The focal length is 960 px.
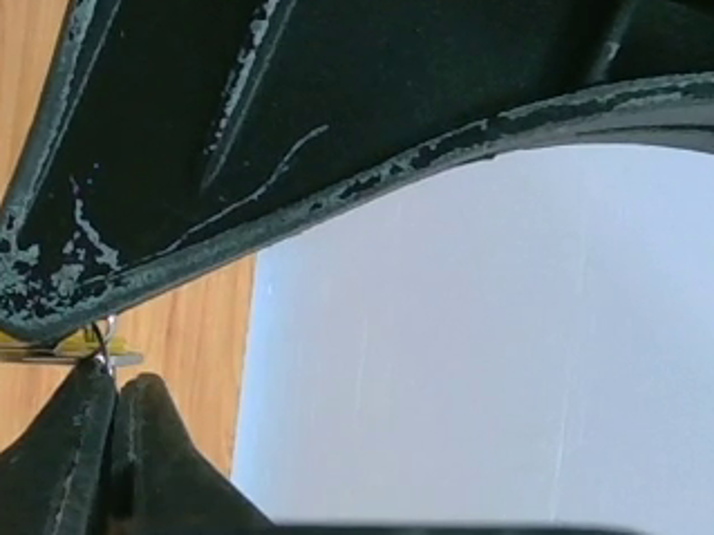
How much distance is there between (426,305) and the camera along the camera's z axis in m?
0.74

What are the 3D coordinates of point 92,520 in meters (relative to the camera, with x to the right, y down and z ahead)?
(-0.024, 0.023, 0.086)

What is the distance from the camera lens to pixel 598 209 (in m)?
0.70

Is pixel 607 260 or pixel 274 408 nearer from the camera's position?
pixel 607 260

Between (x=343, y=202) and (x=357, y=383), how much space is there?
2.085 feet

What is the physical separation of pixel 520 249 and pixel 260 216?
607mm

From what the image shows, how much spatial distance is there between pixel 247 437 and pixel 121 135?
67.1 cm

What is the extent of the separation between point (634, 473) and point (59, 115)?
62.2 centimetres

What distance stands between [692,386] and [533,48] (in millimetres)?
595

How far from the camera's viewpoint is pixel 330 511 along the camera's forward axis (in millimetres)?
749

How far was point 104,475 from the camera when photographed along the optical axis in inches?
3.82

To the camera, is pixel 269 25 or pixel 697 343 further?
pixel 697 343

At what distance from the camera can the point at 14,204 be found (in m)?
0.12

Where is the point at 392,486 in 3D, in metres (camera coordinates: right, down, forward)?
(0.023, 0.163, 0.735)

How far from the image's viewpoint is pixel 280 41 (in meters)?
0.12

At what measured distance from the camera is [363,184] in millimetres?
121

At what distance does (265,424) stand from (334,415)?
59 mm

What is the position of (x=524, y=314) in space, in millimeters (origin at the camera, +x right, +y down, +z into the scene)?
(113, 33, 714)

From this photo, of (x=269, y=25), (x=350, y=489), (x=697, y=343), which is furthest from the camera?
(x=350, y=489)

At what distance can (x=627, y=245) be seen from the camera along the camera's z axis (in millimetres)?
697

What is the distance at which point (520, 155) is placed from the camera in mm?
726

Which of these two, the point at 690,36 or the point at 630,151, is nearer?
the point at 690,36

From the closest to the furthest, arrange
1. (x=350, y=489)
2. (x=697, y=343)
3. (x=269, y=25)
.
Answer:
1. (x=269, y=25)
2. (x=697, y=343)
3. (x=350, y=489)
